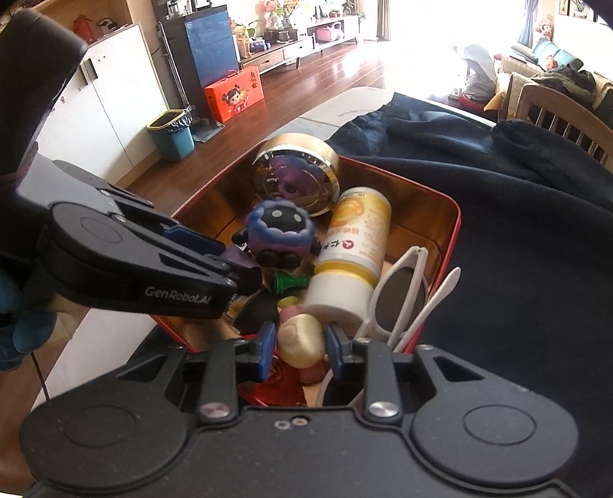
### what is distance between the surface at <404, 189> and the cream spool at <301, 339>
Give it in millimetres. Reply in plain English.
The estimated distance from the cream spool at <301, 339> to the surface at <404, 189> is 149 mm.

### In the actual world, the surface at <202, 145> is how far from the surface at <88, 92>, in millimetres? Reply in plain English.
Straight-line distance, the surface at <202, 145> to the surface at <88, 92>: 887 mm.

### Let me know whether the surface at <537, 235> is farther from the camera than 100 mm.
Yep.

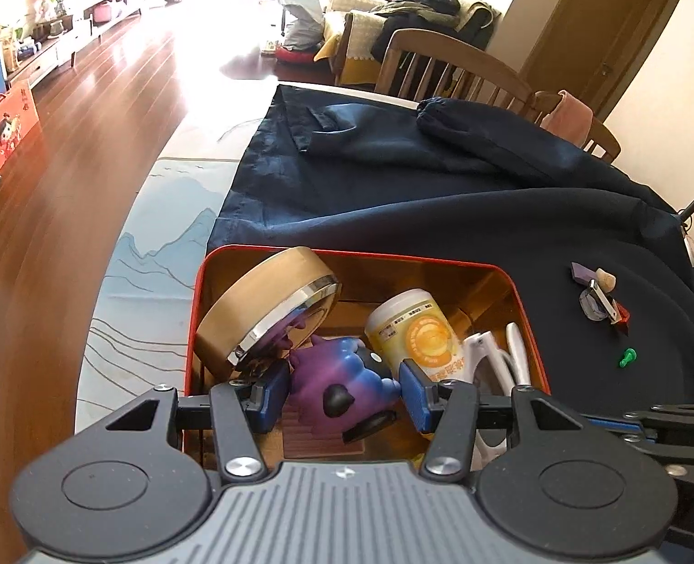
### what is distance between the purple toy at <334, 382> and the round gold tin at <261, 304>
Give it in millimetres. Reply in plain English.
The estimated distance from the round gold tin at <261, 304> to the purple toy at <334, 382> is 41 mm.

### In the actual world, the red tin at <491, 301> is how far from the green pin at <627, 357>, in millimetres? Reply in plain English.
Straight-line distance, the red tin at <491, 301> to the green pin at <627, 357>: 231 mm.

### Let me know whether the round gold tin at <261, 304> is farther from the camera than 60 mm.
Yep.

